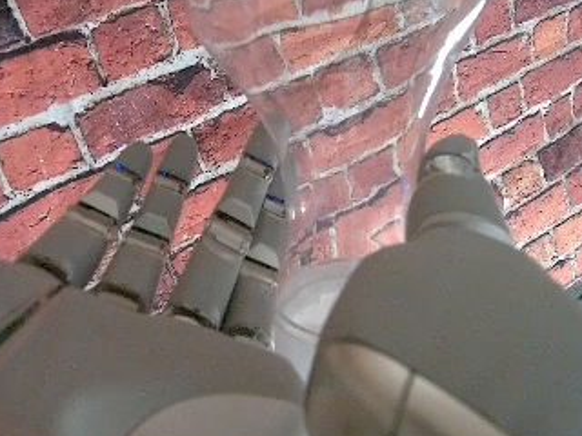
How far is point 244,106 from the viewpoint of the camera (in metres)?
0.55

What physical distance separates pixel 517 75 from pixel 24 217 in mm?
802

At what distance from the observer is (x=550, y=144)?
32.10 inches

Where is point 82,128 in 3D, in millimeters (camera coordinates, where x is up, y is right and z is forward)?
(100, -252, 458)

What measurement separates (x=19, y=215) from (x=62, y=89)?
0.15 m

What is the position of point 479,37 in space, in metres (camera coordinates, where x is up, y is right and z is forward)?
(0.272, 0.300, 0.703)

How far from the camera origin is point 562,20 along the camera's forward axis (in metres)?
0.78

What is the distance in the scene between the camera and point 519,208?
78.9cm

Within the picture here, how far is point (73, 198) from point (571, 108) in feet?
2.90

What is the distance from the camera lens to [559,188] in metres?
0.83

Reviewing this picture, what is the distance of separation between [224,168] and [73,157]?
19.2cm

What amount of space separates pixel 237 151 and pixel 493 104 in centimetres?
46.6

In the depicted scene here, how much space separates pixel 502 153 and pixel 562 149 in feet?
0.51

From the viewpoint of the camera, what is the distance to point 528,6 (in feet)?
2.42

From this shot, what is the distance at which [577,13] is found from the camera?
793 mm

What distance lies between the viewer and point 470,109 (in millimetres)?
716

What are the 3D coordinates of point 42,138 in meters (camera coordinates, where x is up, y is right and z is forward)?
(0.086, -0.291, 0.440)

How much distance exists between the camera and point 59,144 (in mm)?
450
